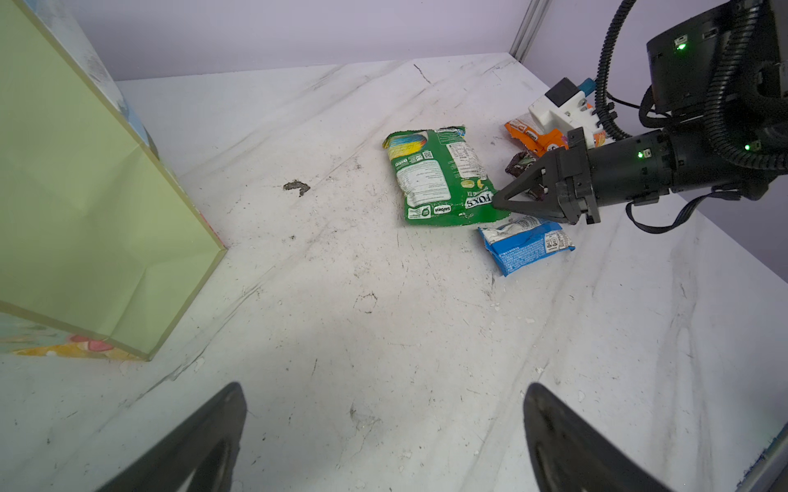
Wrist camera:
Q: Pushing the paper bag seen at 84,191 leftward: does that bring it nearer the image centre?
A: No
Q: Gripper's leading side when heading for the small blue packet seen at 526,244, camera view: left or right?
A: Right
